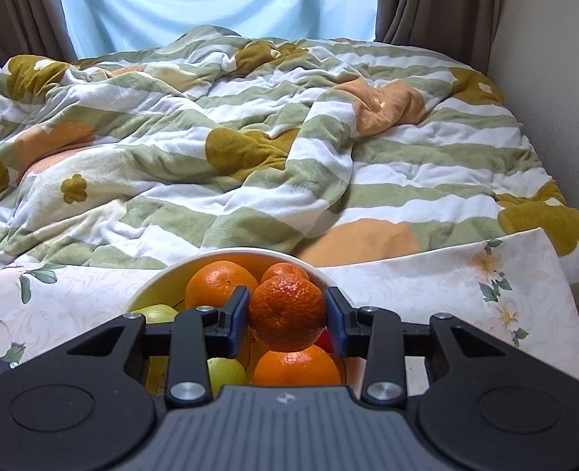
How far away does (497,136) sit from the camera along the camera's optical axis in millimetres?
651

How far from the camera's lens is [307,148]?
1.893 ft

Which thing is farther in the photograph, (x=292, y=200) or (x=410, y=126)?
(x=410, y=126)

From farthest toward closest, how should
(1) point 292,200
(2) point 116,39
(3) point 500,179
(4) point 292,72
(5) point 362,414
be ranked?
(2) point 116,39, (4) point 292,72, (3) point 500,179, (1) point 292,200, (5) point 362,414

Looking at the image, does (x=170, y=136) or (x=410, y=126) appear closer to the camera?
(x=170, y=136)

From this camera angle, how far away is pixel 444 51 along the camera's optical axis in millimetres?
1052

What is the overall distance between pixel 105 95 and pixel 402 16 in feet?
3.304

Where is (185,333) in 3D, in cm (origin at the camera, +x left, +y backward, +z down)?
(2.7, -8.3, 2.6)

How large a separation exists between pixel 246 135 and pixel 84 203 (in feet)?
1.173

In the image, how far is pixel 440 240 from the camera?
46.5 centimetres

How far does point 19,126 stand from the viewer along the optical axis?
69.4 cm

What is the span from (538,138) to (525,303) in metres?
0.821

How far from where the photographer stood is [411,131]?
2.284 ft

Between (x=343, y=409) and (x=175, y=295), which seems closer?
(x=343, y=409)

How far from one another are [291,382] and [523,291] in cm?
23.9

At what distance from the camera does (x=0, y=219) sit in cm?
60.2

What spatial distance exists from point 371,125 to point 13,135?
95.5cm

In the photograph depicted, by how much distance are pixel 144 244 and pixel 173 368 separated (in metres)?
0.494

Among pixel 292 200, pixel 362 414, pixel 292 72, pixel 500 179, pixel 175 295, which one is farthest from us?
pixel 292 72

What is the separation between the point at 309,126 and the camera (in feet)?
2.027

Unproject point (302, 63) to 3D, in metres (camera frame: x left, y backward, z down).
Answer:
(-0.038, -0.843, -0.474)

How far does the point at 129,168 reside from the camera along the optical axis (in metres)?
0.608

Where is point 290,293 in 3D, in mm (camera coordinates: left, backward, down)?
(0, -125, 22)
